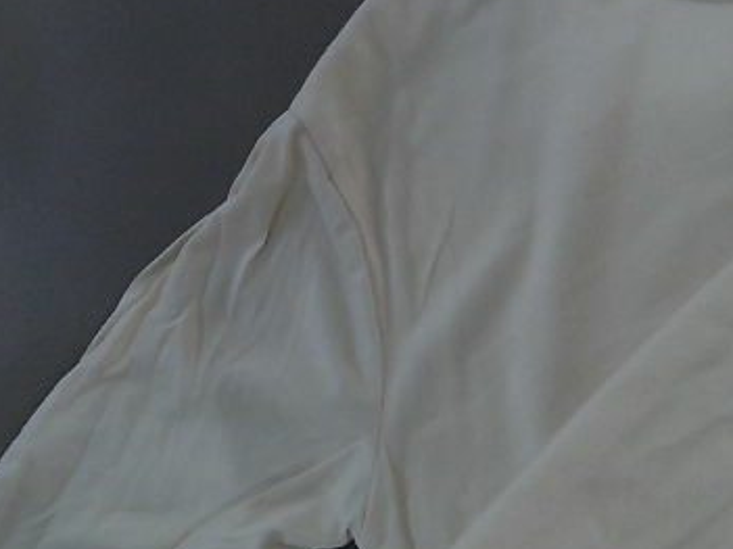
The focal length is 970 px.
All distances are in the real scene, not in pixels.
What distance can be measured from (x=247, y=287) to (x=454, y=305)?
0.266 feet

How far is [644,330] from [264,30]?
182mm

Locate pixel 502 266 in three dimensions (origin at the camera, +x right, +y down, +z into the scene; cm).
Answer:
(4.6, -0.3, 33.9)

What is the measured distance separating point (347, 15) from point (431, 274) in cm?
10.5

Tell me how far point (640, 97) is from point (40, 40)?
25.0cm

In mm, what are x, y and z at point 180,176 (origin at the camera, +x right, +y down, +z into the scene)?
(-75, -40, 386)

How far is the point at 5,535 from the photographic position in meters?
0.386

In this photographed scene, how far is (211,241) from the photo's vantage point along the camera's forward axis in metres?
0.373

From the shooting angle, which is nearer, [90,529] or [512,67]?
[512,67]

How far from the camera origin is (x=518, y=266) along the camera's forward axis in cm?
33.7

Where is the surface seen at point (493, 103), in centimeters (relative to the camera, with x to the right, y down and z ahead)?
(4.4, -6.0, 34.6)

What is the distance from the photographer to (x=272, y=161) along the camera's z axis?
370mm

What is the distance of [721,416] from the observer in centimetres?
27.4

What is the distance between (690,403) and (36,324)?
26.3 cm

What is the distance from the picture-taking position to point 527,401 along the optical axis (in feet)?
1.080

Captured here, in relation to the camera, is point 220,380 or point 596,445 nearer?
point 596,445

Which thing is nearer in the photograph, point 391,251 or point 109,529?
point 391,251

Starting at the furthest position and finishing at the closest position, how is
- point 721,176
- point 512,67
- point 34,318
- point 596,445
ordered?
point 34,318
point 512,67
point 721,176
point 596,445

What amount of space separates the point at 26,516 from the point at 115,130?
0.165 meters

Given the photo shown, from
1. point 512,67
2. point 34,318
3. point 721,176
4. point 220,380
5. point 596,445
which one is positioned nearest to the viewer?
point 596,445

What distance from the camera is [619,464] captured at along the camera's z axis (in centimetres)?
25.7

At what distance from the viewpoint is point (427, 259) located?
347mm

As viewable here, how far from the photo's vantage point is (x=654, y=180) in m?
0.326
